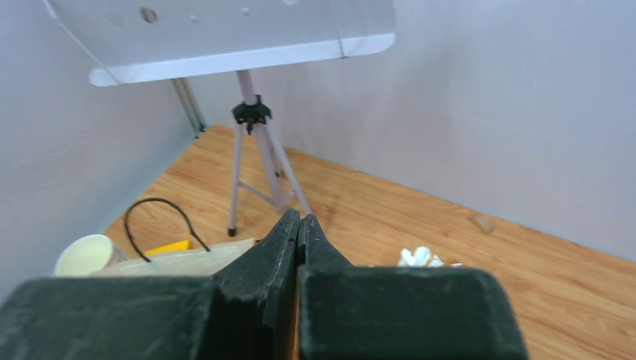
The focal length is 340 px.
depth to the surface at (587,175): 22.5 inches.
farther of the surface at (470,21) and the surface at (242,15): The surface at (470,21).
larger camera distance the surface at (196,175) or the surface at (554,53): The surface at (196,175).
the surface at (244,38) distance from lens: 16.1 inches.
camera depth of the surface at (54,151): 27.0 inches.
